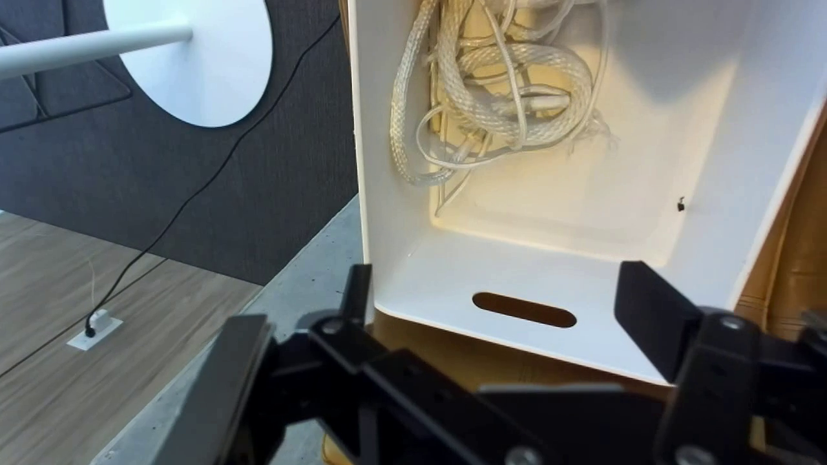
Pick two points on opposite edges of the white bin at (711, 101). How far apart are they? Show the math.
Actual size ≈ 30.1 cm
Edge pixels: (360, 191), (785, 191)
Size in the image = 785 − 360 = 425 px
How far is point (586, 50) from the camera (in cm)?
42.9
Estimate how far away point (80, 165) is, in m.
1.806
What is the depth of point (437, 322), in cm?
45.6
